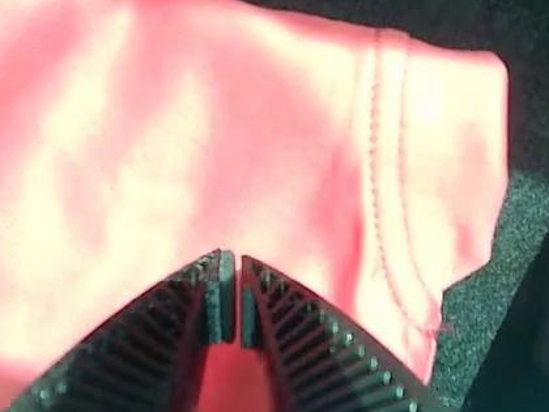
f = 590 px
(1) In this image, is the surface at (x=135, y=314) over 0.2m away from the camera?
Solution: no
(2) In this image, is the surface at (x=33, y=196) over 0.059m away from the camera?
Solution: yes
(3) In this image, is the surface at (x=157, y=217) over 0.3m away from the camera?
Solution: no
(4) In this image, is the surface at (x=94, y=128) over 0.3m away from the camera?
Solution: no
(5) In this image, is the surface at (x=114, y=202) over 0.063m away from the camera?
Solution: yes
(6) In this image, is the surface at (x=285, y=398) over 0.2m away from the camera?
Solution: no
